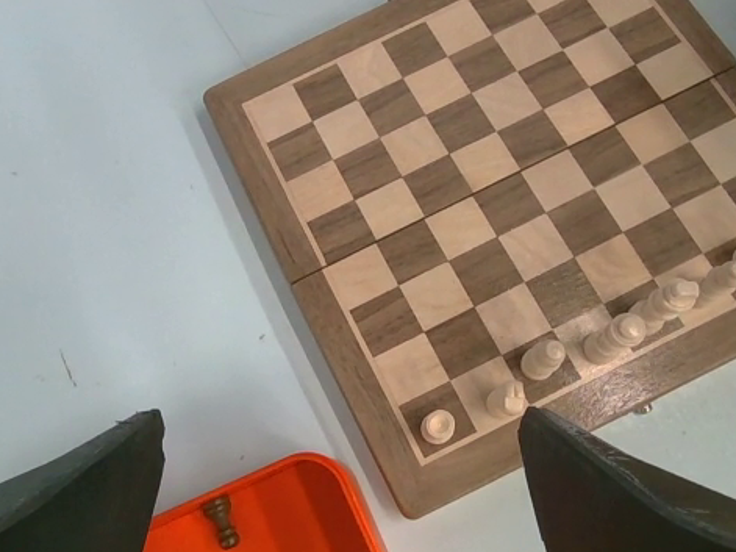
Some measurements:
Compared with the fingertips, the board near (477, 177) sits off to the side by 7.4 cm right.
The axial distance from the jaws to the board near (477, 177) is 21.0 cm.
